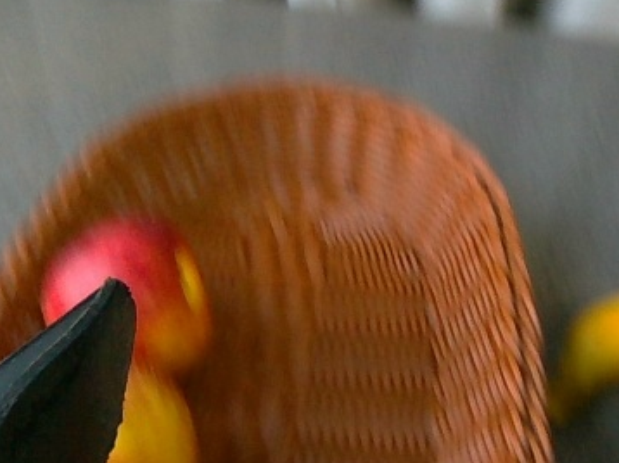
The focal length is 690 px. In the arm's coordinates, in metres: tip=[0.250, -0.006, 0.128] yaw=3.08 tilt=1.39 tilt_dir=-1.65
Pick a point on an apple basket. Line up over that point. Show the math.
Apple basket: pixel (367, 393)
Going straight down, the gripper lands: below the image
Gap right in the image ≈ 0.025 m
Gap up in the image ≈ 0.097 m
Image right, in the arm's axes = (cos(yaw), sin(yaw)) = (cos(3.08), sin(3.08)) = (-0.998, 0.062)
Image up, in the arm's axes = (-sin(yaw), cos(yaw)) = (-0.062, -0.998)
Move = gap right · image right + gap up · image up = 0.025 · (-0.998, 0.062) + 0.097 · (-0.062, -0.998) = (-0.031, -0.095) m
New position = tip + move = (0.250, -0.006) + (-0.031, -0.095) = (0.219, -0.101) m
Distance to move = √((-0.031)² + (-0.095)²) = 0.100 m
Lined up before moving (within 0.02 m)? 0.100 ≥ 0.02, so no
